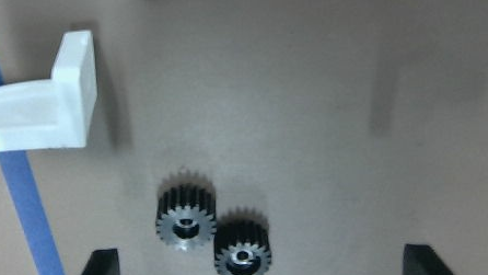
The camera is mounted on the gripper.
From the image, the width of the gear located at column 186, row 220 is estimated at 20 mm.
